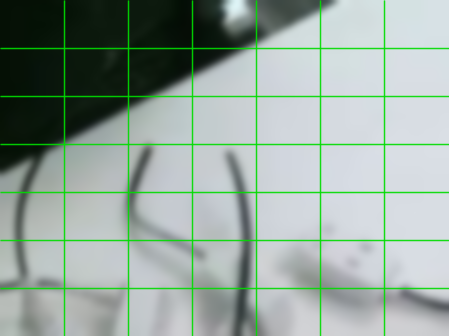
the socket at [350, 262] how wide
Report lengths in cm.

Approx. 3.3 centimeters

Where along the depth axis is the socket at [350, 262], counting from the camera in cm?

Approx. 43.1 centimeters

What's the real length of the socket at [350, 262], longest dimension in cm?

Approx. 5.6 centimeters

